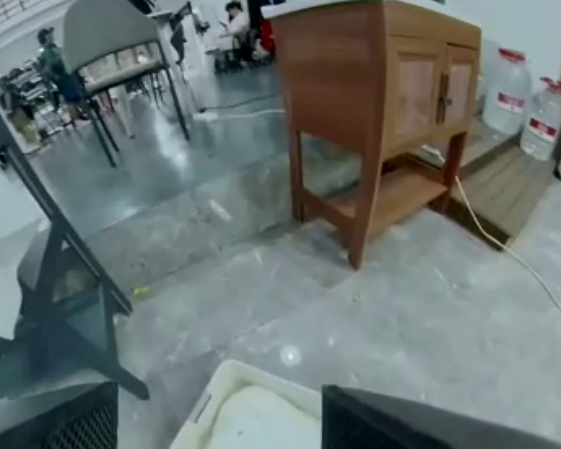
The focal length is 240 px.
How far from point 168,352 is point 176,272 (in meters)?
0.347

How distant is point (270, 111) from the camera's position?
147.9 cm

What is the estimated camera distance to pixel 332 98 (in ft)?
2.130

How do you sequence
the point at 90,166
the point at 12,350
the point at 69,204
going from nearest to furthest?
the point at 12,350 < the point at 69,204 < the point at 90,166

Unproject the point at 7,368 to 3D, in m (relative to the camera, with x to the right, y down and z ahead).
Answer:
(-0.787, 0.407, 0.349)

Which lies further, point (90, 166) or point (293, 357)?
point (90, 166)

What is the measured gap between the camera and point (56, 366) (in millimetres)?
395

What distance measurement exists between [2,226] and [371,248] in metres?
1.043

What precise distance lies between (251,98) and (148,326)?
5.932 feet

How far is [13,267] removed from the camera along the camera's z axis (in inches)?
8.57

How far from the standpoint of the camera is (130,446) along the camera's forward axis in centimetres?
39.5

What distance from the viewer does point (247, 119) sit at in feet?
4.557

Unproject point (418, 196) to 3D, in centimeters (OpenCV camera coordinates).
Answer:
(55.5, -12.3, 98.5)

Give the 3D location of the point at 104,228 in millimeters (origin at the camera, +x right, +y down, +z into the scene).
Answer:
(-565, -5, 667)

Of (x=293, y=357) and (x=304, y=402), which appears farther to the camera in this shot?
(x=293, y=357)

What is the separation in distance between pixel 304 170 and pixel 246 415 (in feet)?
2.917

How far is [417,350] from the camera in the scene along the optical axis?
64.0cm

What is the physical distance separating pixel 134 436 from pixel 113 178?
1090 mm

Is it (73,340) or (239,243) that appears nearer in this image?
(73,340)

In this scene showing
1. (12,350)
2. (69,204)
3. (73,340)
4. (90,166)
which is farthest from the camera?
(90,166)

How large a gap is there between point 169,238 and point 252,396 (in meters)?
0.599

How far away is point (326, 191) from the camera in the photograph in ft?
3.803

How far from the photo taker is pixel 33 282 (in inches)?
10.79
